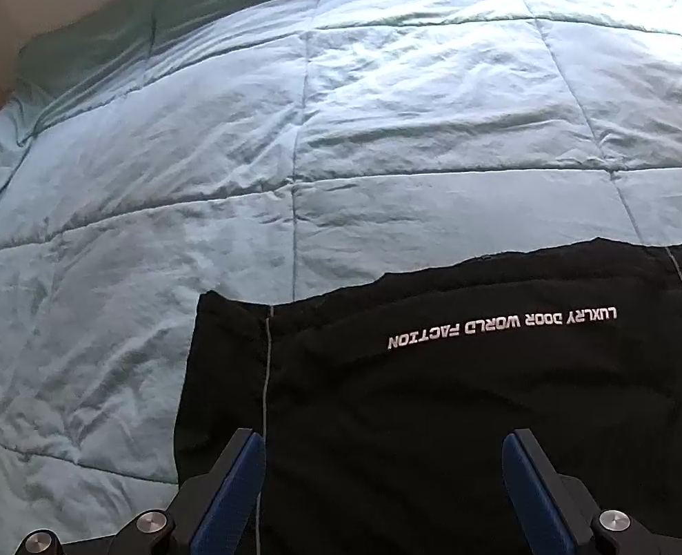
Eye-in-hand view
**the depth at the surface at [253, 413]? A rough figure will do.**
32 centimeters.

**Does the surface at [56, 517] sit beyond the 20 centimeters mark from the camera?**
Yes.

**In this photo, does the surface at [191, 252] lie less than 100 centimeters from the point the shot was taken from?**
Yes.

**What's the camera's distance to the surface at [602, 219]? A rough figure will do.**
39 centimeters.

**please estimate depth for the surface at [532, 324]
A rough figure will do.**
27 centimeters.

